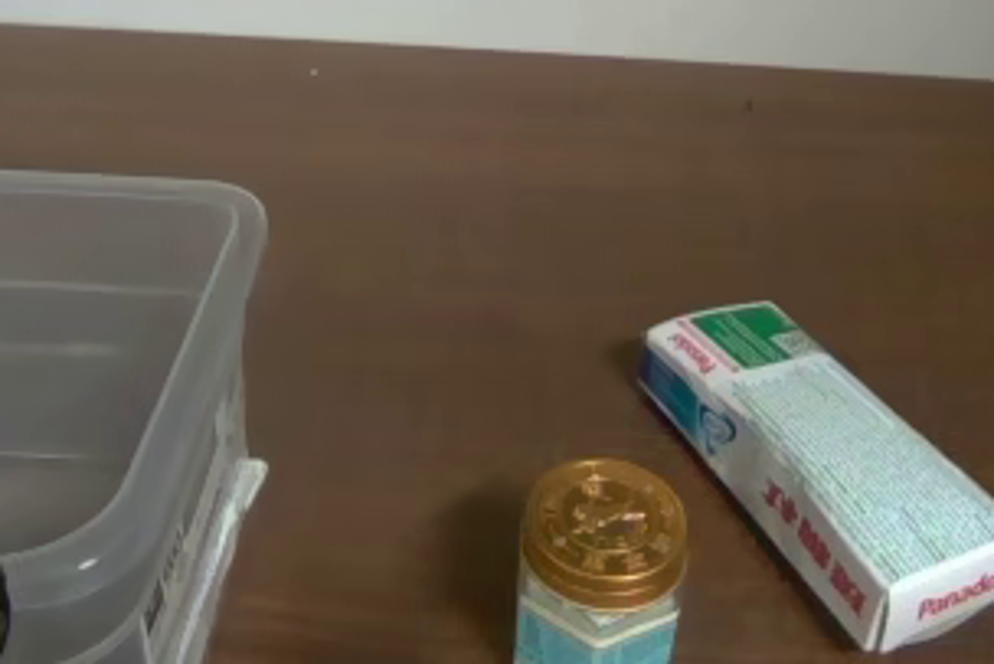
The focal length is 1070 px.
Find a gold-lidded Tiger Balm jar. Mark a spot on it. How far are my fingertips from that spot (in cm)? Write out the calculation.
Where the fingertips would meet: pixel (508, 566), depth ≈ 9.5 cm
Gold-lidded Tiger Balm jar: pixel (603, 528), depth ≈ 25.1 cm
Ahead = object depth - fingertip depth = 25.1 - 9.5 = 15.6 cm
Right of the fingertips ≈ 2.2 cm
Down from the fingertips ≈ 4.8 cm
Total distance = sqrt(ahead^2 + right^2 + down^2) = sqrt(15.6^2 + 2.2^2 + 4.8^2) = 16.5 cm
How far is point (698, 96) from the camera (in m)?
0.587
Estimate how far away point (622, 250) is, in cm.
44.9
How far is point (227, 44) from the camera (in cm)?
61.5
